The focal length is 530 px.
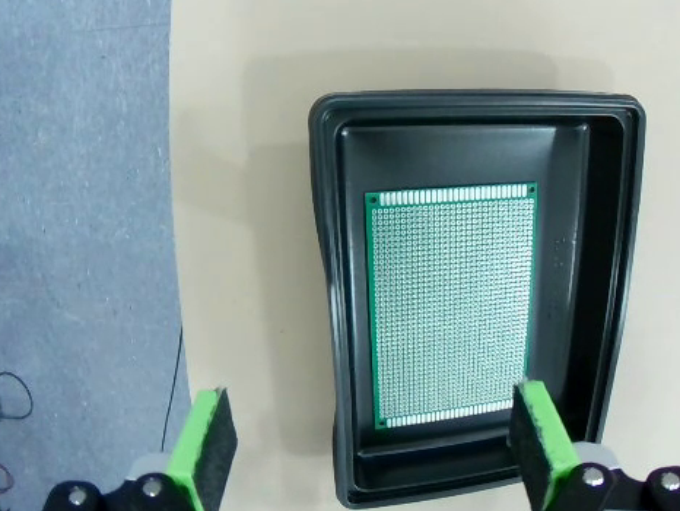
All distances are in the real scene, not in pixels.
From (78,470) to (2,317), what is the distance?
1.589ft

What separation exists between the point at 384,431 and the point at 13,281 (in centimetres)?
116.9

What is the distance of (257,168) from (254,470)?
15.5 centimetres

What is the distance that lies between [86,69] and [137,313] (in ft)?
1.821

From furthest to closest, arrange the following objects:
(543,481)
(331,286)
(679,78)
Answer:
(679,78)
(331,286)
(543,481)

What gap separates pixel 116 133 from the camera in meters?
1.030

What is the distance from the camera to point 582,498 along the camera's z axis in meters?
0.087

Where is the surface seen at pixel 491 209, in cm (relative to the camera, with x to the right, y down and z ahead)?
(6.7, -2.0, 22.7)

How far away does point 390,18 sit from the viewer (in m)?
0.201

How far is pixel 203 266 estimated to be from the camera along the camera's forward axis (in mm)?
224

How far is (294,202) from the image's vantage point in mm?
220

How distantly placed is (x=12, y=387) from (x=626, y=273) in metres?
1.436

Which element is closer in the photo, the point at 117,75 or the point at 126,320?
the point at 117,75

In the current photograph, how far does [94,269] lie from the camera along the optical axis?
1.113 metres

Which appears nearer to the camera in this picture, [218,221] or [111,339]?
[218,221]

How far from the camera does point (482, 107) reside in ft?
0.596

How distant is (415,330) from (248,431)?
3.81 inches

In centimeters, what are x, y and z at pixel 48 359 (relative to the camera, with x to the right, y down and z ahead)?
(-73.3, 26.5, 116.8)

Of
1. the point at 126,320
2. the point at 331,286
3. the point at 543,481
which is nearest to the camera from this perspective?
the point at 543,481

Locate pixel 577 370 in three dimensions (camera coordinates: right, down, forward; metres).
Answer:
(0.121, 0.060, 0.246)

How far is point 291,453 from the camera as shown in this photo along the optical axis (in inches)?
10.12

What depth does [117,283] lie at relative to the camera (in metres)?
1.128

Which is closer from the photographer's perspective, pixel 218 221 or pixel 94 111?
pixel 218 221
